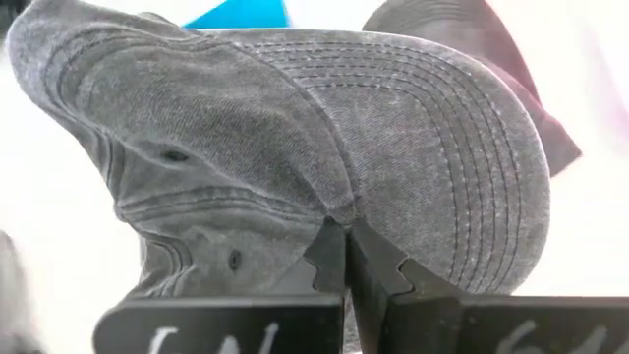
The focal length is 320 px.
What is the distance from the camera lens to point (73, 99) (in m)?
0.11

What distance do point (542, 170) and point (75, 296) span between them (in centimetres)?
56.7

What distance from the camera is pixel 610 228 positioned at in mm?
239

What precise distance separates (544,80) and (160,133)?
30.5 cm

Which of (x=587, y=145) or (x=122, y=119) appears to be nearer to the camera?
(x=122, y=119)

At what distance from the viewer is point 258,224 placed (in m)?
0.12

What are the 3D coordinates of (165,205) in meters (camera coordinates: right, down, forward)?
(-0.062, 0.010, 0.129)

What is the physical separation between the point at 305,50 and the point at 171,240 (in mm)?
95

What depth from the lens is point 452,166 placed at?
0.386 feet

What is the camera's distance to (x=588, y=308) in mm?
35

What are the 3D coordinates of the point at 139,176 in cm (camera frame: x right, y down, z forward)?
(-7.1, -0.1, 12.6)

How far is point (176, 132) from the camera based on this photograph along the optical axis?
0.11m

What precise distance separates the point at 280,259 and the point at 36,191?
1.777ft

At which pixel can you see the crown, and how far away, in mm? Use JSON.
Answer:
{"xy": [236, 118], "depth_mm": 107}

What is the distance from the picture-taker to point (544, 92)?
0.27 m

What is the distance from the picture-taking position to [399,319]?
0.183 feet

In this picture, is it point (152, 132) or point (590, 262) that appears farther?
point (590, 262)

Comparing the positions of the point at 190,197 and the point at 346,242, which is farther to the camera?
the point at 190,197
